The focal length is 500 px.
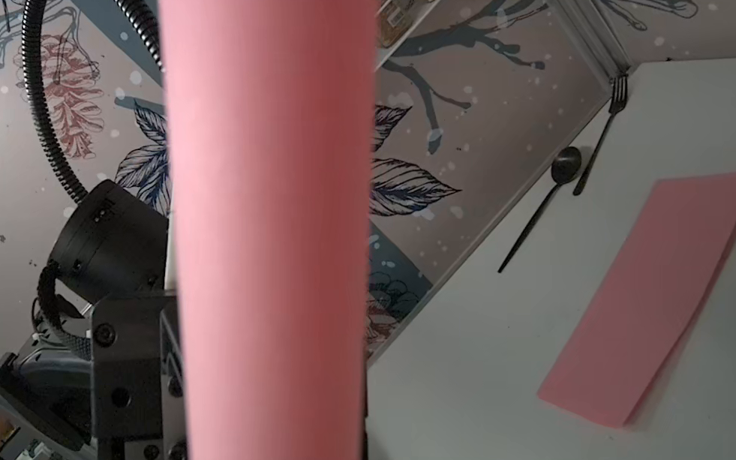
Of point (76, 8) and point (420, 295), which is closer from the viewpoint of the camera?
point (76, 8)

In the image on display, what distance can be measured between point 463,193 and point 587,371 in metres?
0.380

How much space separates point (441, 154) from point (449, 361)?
322 millimetres

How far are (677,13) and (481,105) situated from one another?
0.905 feet

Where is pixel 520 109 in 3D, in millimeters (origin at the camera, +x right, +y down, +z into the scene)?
(244, -191, 910)

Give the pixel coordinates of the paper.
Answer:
(264, 151)

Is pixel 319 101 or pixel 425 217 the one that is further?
pixel 425 217

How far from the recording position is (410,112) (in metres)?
0.843

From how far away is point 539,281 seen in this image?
0.719 meters

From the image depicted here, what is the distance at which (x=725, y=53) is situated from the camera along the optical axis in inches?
31.39

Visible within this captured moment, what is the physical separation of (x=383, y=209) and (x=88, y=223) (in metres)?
0.663

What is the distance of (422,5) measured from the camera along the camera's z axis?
27.36 inches

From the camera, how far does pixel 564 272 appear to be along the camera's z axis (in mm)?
703

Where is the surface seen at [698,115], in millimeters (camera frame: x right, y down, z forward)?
(408, -139, 735)

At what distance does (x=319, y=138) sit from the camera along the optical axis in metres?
0.048

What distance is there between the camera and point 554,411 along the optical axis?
584mm

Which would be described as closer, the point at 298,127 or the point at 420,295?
the point at 298,127

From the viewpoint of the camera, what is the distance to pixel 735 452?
0.471m
